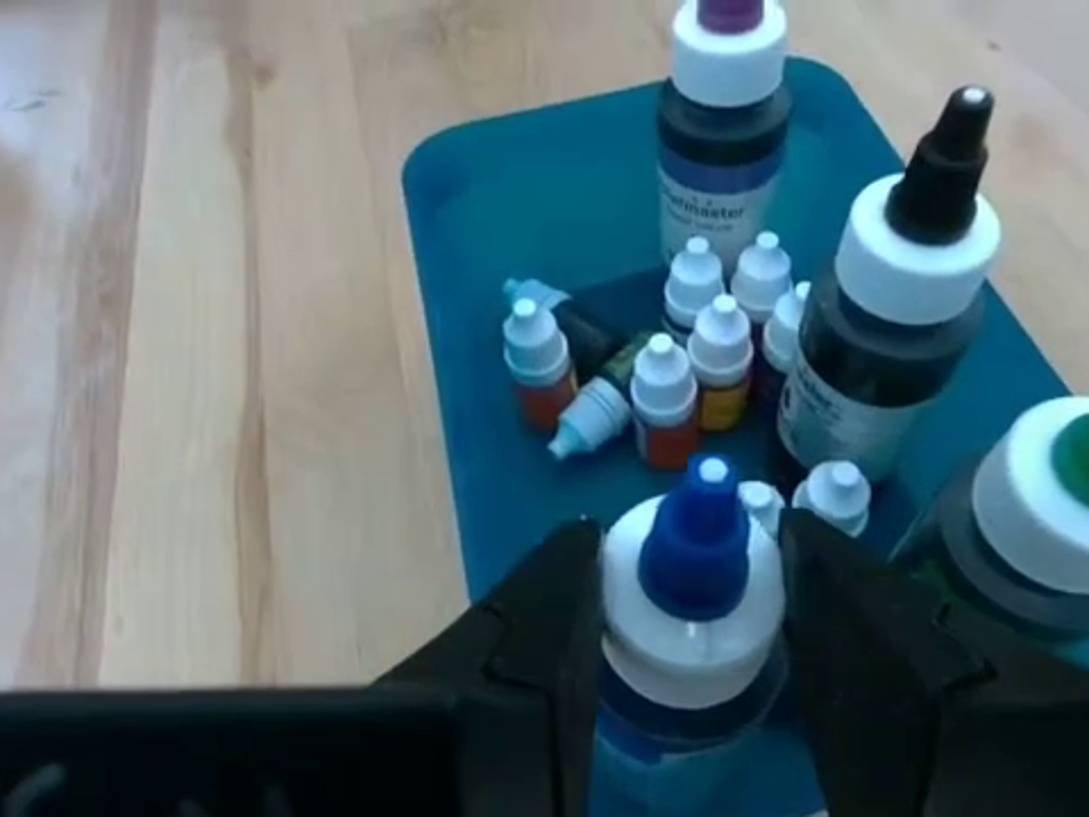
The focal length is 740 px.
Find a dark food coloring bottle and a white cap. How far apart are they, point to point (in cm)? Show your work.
Dark food coloring bottle: pixel (895, 309), depth: about 14.0 cm
White cap: pixel (763, 264), depth: about 19.9 cm
Gap in the image plane: about 2.5 cm
Depth gap = 19.9 - 14.0 = 5.9 cm
Total distance = sqrt(gap in the image plane^2 + depth gap^2) = sqrt(2.5^2 + 5.9^2) = 6.4 cm
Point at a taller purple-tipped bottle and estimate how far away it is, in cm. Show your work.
Location: (722, 94)
Edges: (659, 135), (783, 135)
Span in the image = 783 - 659 = 124 px
True span: about 3.2 cm
Depth = focal length * true span / span in the image = 740 * 3.2 / 124 = 19.1 cm
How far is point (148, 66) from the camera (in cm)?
37.8
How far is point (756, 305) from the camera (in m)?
0.20
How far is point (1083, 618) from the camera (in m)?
0.11
